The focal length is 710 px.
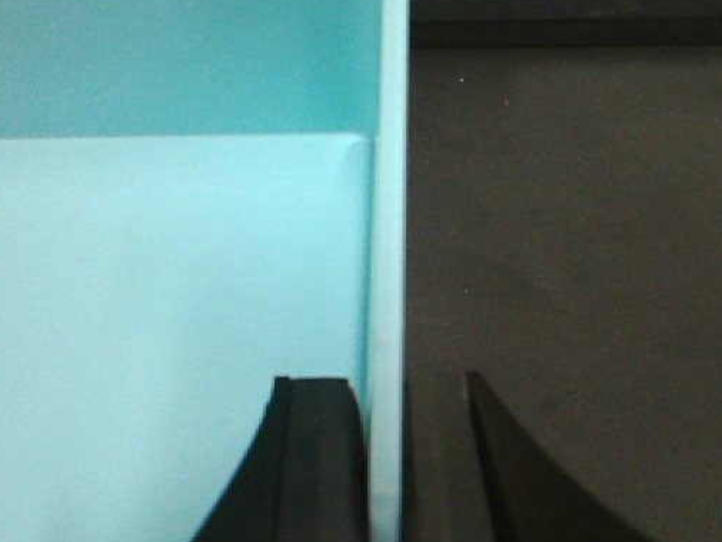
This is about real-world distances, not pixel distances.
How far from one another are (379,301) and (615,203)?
0.628 metres

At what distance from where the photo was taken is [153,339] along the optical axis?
0.220 metres

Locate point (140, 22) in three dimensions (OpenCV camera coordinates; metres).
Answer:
(-0.073, -0.082, 0.232)

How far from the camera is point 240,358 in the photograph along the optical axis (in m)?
0.222

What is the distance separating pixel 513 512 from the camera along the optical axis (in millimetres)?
81

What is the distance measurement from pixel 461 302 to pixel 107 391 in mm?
441

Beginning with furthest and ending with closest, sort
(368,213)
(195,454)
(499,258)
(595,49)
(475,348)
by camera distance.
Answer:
(595,49)
(499,258)
(475,348)
(368,213)
(195,454)

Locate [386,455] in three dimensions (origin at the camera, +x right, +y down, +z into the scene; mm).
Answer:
(4, 25, 98)

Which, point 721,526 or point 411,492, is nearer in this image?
point 411,492

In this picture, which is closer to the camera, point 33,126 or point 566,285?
point 33,126

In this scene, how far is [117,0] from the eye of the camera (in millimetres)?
226

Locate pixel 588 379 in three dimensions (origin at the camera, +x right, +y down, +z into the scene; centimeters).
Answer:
(18.0, 8.6, 56.4)

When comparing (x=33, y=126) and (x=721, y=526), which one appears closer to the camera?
(x=33, y=126)

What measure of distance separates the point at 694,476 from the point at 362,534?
490 millimetres

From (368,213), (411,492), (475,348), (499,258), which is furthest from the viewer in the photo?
(499,258)

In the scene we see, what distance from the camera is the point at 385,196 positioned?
13.0cm

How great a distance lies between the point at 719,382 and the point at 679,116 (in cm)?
35.1

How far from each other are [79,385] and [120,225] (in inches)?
2.04

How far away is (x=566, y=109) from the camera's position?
2.635 ft

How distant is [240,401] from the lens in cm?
22.0

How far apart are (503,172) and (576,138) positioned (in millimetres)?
100

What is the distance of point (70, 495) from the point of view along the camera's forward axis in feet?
0.696

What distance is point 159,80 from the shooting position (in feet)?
0.810
